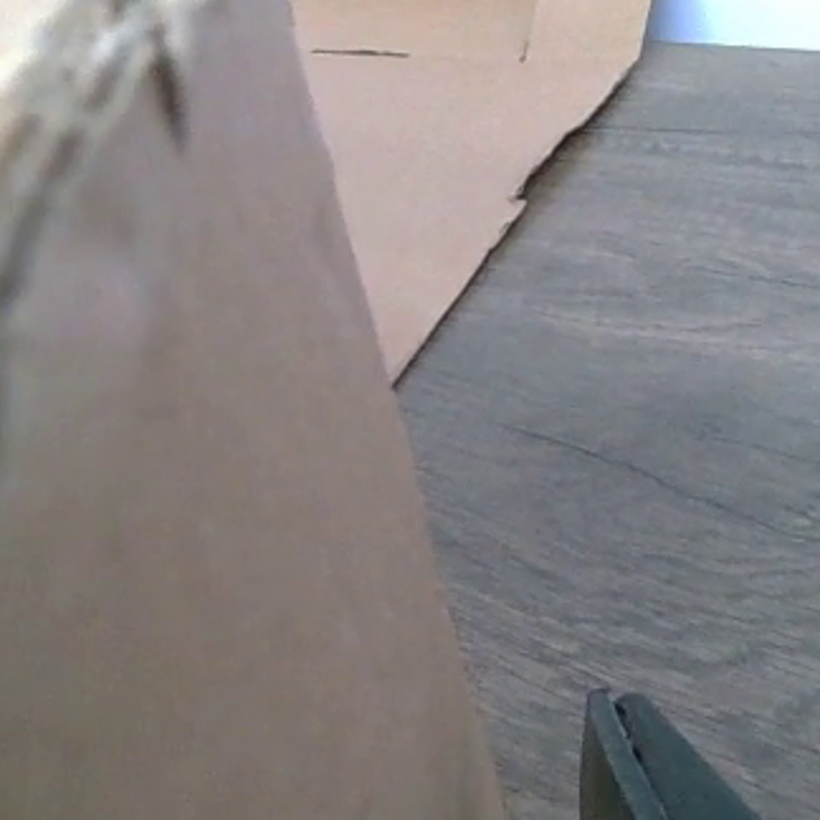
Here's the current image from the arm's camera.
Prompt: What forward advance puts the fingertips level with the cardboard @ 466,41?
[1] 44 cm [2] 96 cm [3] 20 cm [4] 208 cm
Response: [1]

